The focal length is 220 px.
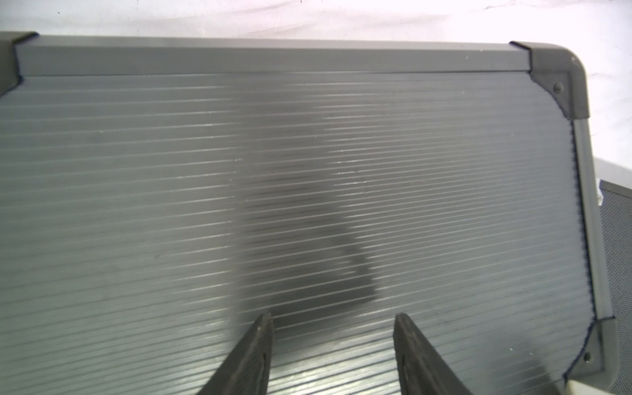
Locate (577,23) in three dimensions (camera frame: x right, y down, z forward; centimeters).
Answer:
(29.7, -19.0, 25.4)

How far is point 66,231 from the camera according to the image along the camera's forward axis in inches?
3.71

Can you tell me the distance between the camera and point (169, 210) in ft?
0.334

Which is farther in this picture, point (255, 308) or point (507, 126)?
point (507, 126)

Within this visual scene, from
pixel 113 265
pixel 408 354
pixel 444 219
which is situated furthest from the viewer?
pixel 444 219

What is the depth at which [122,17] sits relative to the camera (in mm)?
176

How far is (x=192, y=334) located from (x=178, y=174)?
0.071 metres

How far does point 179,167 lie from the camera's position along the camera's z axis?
103mm

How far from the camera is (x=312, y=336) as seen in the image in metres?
0.116

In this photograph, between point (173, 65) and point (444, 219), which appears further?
point (444, 219)

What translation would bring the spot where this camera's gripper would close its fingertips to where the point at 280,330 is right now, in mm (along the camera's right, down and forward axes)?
(-19, 11, 15)

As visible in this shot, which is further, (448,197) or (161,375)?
(448,197)

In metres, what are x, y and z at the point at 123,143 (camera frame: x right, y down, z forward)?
(-0.089, -0.023, 0.099)

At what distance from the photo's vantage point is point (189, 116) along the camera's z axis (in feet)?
0.344

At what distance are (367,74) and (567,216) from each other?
0.491 ft

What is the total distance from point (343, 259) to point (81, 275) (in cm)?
11.8

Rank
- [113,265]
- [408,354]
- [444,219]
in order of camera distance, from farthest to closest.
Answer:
[444,219] → [113,265] → [408,354]

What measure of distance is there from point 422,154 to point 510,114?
0.207ft

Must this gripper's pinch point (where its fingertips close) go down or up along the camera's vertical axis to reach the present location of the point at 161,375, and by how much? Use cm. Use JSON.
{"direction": "down", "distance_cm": 2.4}

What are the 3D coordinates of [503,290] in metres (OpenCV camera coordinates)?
(0.109, 0.051, 0.131)

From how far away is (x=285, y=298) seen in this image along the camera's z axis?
0.113 metres

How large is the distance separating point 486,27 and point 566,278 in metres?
0.237

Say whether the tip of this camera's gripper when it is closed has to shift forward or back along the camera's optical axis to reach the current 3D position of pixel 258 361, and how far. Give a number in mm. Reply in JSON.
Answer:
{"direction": "back", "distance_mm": 19}

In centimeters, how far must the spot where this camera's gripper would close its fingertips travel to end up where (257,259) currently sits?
4.1

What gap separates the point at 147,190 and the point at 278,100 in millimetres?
73

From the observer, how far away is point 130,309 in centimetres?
9.8

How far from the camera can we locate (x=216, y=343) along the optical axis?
0.348ft
